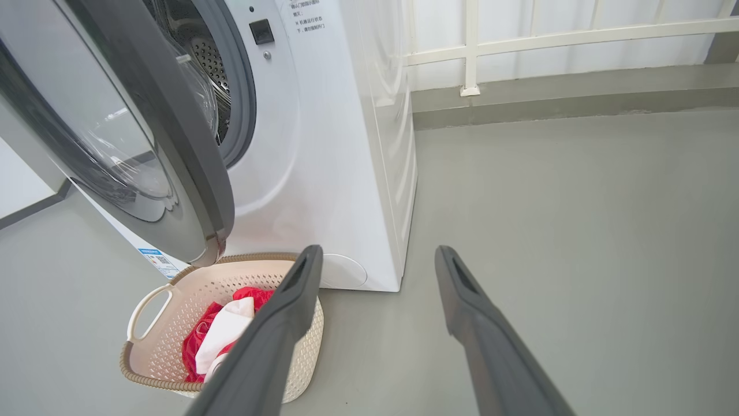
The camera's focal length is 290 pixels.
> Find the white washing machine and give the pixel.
(323, 144)
